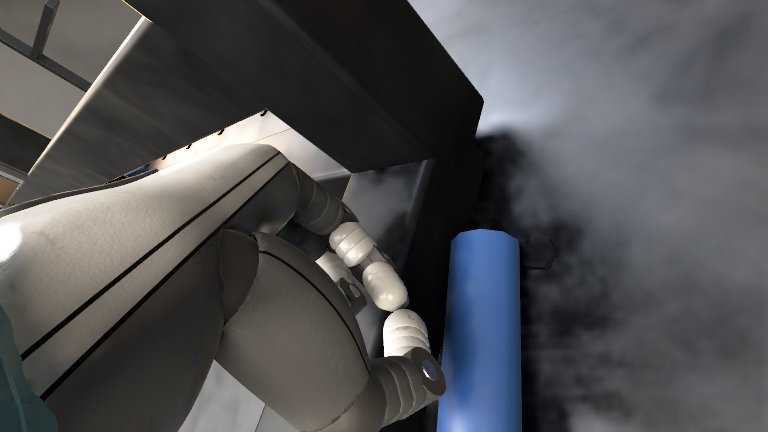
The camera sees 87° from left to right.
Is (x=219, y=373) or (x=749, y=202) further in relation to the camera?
(x=219, y=373)

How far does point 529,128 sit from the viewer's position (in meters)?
0.216

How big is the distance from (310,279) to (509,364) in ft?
0.301

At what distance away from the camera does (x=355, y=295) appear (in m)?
0.153

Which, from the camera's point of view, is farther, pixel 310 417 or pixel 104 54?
pixel 104 54

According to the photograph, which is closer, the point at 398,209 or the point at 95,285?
the point at 95,285

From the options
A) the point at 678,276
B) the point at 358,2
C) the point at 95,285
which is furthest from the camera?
the point at 358,2

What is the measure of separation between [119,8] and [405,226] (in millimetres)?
4232

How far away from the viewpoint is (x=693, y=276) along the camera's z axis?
13.8 cm

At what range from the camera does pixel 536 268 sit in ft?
0.571

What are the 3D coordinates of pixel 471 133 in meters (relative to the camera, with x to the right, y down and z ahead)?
(0.047, -0.044, 0.216)

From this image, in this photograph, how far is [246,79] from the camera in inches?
6.95

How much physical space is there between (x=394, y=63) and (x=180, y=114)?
130 mm

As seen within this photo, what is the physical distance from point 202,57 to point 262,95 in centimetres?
2.8

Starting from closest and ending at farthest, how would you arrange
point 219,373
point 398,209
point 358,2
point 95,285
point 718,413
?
1. point 95,285
2. point 718,413
3. point 358,2
4. point 398,209
5. point 219,373

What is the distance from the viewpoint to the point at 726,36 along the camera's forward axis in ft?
0.554

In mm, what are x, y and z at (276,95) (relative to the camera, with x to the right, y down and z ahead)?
(-48, -54, 181)

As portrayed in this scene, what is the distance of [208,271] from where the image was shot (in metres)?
0.071

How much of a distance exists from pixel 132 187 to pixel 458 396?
0.390ft

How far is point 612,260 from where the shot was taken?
157mm

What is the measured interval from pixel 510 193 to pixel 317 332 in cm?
14.6

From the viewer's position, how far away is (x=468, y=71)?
27.5 centimetres

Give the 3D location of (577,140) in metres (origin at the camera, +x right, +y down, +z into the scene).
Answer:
(0.092, -0.036, 0.193)
